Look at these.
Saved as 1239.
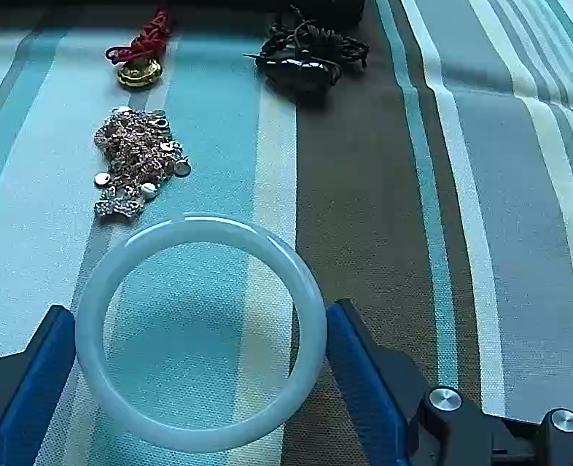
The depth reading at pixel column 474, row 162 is 19 centimeters.
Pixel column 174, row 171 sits 17 centimeters from the camera.
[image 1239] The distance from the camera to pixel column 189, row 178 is 17 centimeters.
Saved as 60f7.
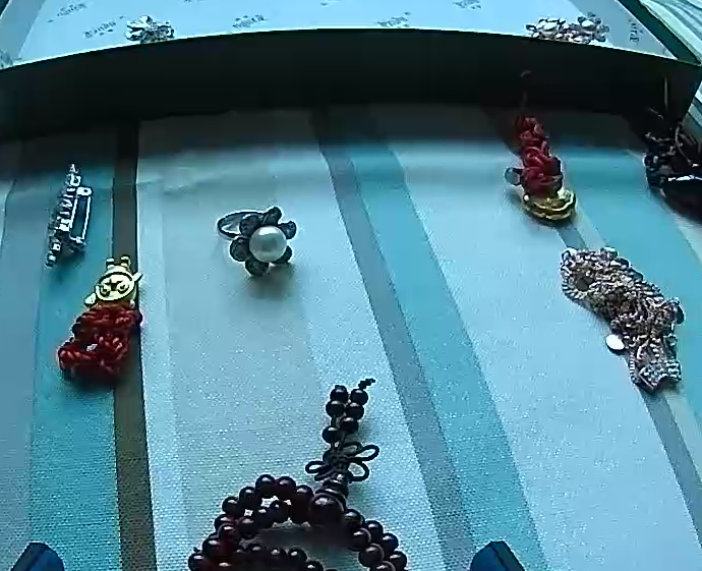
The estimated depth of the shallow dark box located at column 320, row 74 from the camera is 24 centimeters.
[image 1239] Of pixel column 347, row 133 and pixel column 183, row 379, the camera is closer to pixel column 183, row 379.
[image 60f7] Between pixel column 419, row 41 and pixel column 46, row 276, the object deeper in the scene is pixel column 419, row 41.
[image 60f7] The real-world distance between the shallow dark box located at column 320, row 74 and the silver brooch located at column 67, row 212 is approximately 11 centimeters.
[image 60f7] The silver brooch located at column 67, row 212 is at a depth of 19 centimeters.
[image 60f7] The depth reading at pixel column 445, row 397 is 17 centimeters.
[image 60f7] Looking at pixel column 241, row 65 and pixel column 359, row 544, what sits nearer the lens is pixel column 359, row 544.
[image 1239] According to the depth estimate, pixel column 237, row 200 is 17 centimeters from the camera.
